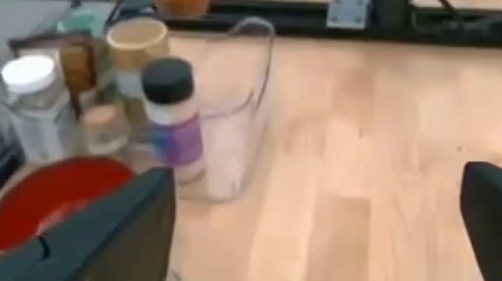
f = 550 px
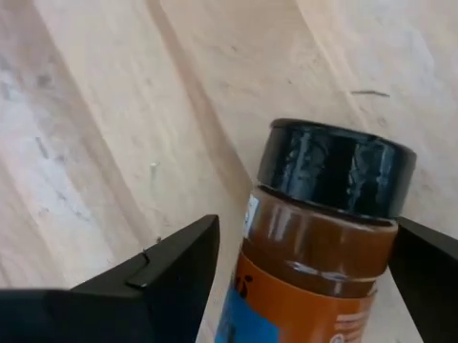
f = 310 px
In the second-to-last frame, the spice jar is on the left.
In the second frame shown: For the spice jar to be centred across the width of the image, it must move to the left.
